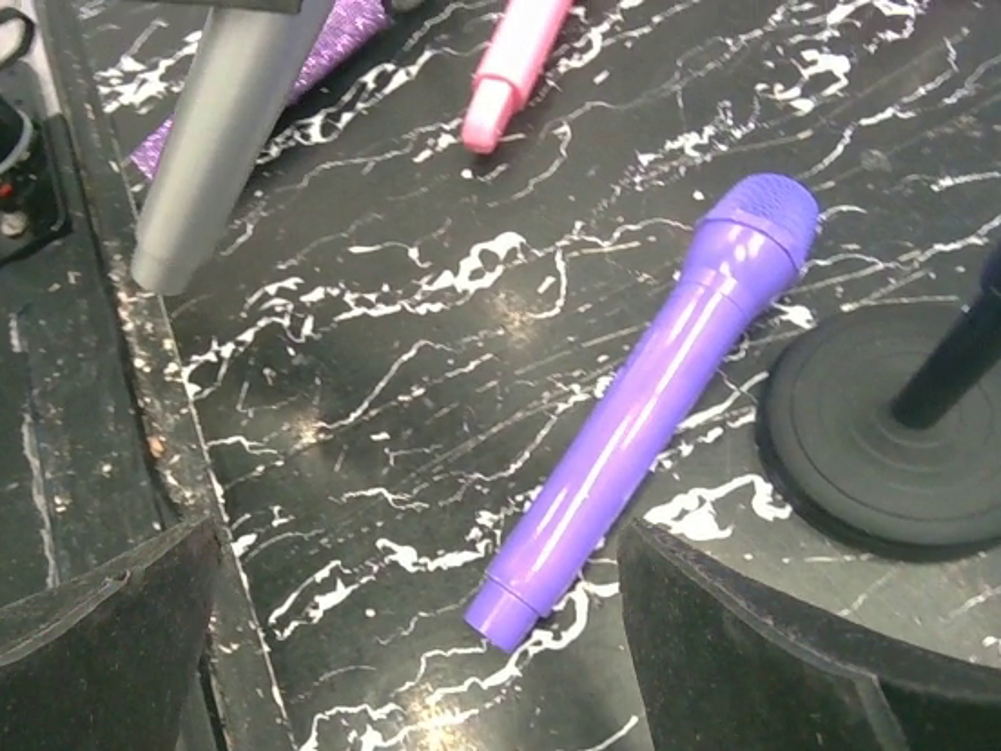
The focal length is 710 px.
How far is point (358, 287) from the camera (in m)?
0.40
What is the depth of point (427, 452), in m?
0.35
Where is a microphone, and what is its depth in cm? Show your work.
Pixel: (753, 240)
Edge pixels: (471, 625), (797, 183)
Size in pixels = sqrt((797 - 471)^2 + (625 - 183)^2) = 549 px
Actual size ≈ 23.1 cm
Distance = focal length * actual size / size in pixels = 710 * 23.1 / 549 = 29.9 cm
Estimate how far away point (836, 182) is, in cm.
34.2
